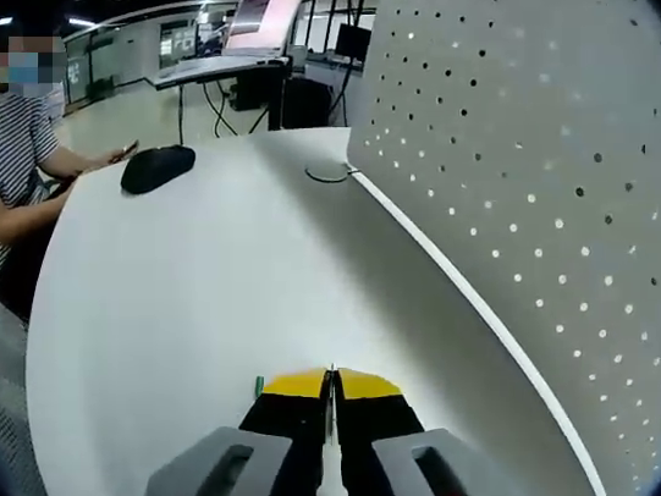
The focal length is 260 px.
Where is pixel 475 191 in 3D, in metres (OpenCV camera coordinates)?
(0.110, -0.043, 0.170)

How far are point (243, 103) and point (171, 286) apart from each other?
3543 mm

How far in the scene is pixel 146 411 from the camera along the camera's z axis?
0.319ft

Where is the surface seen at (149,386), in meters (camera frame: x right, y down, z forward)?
(-0.106, 0.082, 0.108)

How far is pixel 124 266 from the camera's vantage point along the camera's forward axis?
162 mm

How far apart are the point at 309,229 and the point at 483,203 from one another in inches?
5.77

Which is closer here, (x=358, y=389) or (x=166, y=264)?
(x=358, y=389)

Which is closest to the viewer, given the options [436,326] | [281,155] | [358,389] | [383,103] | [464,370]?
[358,389]

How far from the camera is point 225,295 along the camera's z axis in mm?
167

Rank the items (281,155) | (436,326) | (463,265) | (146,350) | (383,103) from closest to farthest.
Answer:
(146,350) → (436,326) → (463,265) → (383,103) → (281,155)

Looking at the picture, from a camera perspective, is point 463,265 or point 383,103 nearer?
point 463,265

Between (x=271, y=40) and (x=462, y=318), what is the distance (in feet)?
1.883

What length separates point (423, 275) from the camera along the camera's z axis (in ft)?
0.685

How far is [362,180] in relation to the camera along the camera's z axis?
0.305 m

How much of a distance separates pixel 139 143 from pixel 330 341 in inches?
117.98

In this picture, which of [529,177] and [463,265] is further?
[463,265]

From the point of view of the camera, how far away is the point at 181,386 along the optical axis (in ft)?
0.379

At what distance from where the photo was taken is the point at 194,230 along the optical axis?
0.676 feet

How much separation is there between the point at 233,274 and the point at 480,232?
0.189 meters

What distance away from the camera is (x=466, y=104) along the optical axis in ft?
0.499

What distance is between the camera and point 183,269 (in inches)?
6.88

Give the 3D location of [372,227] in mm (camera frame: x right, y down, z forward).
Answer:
(39, -19, 243)

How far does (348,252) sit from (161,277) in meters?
0.152
